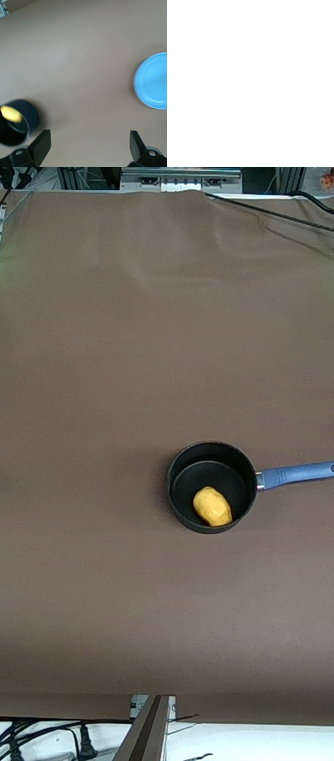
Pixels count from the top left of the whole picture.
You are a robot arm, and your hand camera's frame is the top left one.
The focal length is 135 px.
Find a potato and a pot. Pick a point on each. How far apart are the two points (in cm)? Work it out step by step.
Potato: pixel (11, 113), depth ~ 49.6 cm
Pot: pixel (29, 112), depth ~ 51.1 cm
Offset in the image plane ~ 6.1 cm
Depth offset = 51.1 - 49.6 = 1.5 cm
Total distance = sqrt(offset in the image plane**2 + depth offset**2) = sqrt(6.1**2 + 1.5**2) = 6.3 cm
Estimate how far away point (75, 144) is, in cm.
57.5
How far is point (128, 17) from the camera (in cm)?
44.6
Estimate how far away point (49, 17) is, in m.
0.473
